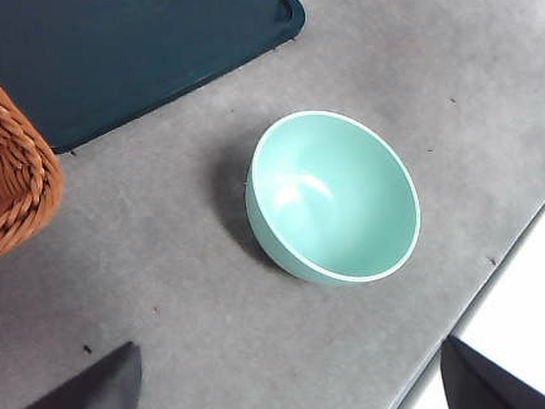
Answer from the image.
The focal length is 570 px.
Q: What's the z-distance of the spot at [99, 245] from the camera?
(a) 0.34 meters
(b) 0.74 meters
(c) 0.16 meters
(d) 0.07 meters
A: a
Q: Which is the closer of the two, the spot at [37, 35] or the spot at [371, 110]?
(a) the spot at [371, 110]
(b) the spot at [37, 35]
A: b
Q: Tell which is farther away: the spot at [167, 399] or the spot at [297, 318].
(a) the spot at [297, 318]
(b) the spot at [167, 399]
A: a
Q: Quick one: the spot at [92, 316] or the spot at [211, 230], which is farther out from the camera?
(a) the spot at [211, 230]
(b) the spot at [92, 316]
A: a
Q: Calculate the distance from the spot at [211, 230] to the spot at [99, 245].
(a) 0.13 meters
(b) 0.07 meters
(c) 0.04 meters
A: b
